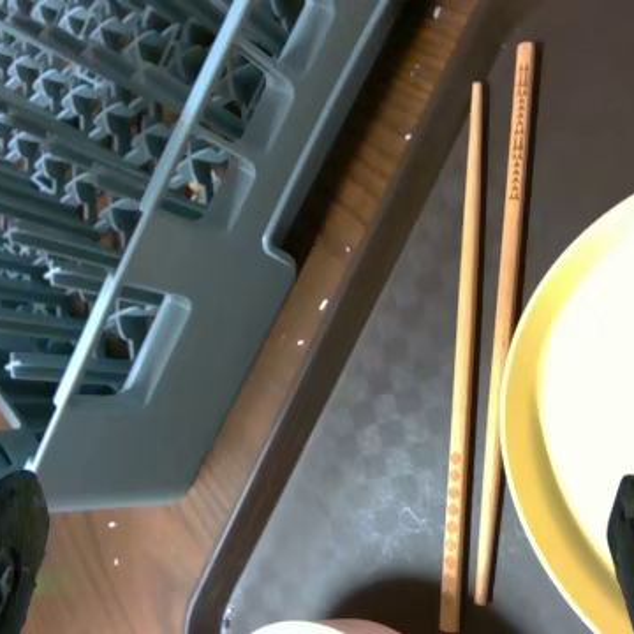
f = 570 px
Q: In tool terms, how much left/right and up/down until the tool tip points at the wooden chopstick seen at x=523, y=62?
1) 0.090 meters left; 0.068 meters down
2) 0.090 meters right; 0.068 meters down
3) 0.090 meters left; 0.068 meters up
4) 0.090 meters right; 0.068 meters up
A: 4
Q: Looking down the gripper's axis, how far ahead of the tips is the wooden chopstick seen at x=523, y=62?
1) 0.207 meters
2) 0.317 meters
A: 1
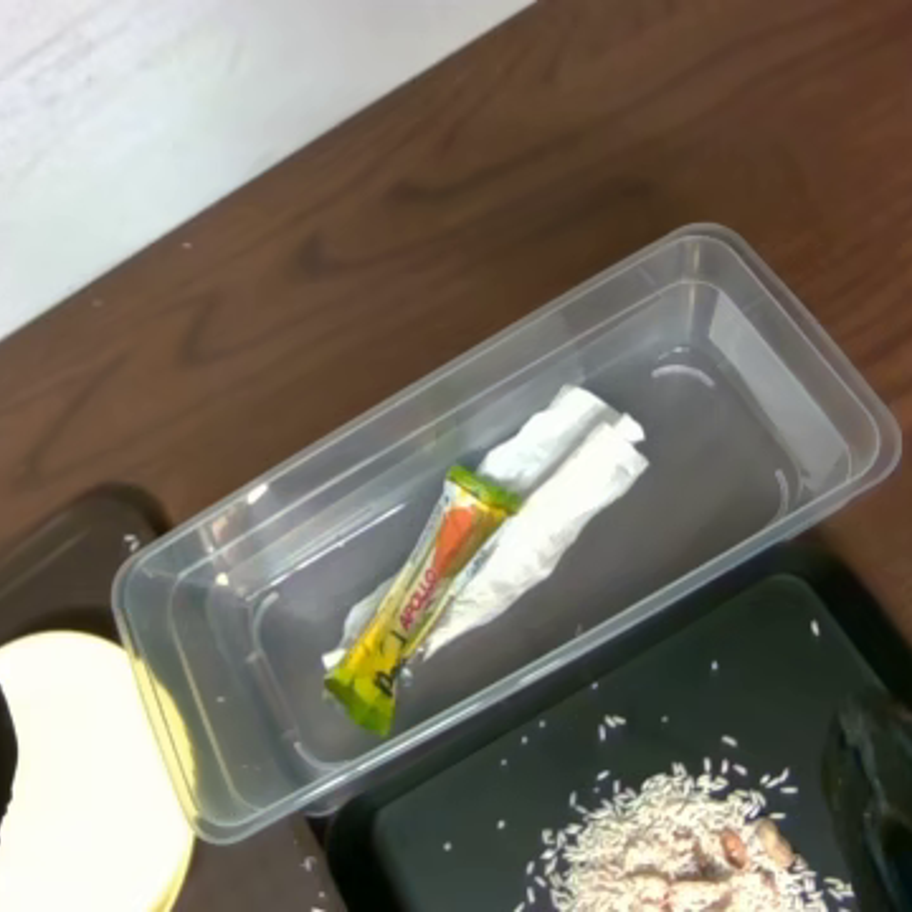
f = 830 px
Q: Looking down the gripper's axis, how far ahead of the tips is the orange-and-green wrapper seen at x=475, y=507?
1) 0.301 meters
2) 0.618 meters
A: 1
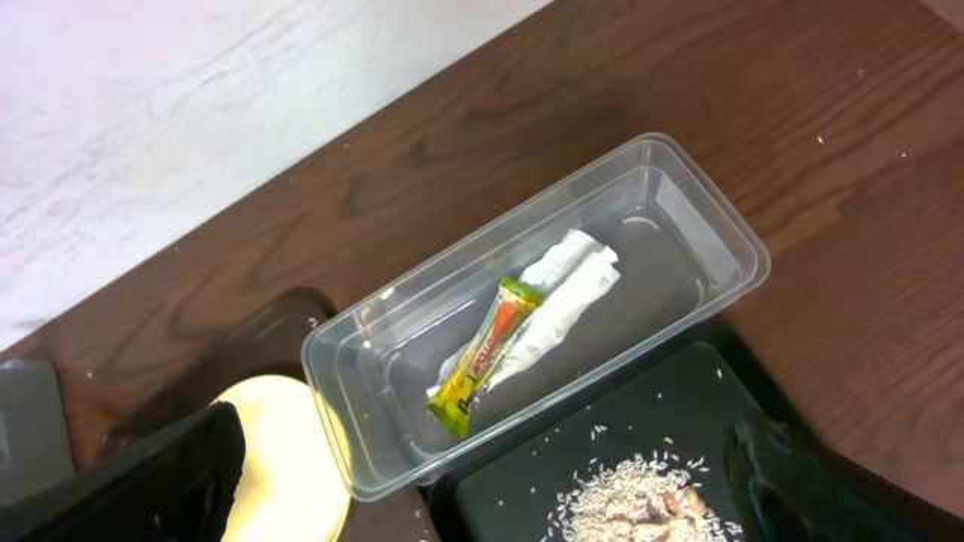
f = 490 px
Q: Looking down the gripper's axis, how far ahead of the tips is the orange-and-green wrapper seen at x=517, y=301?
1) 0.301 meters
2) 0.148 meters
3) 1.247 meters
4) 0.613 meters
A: 1
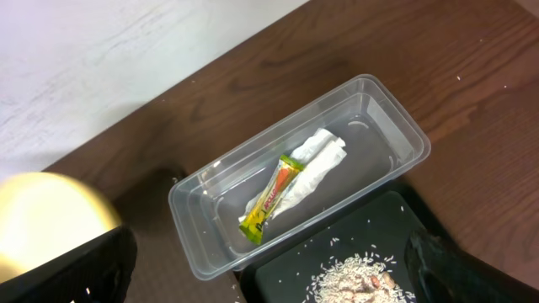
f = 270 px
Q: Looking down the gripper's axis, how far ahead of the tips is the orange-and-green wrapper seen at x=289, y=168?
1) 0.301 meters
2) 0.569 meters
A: 1
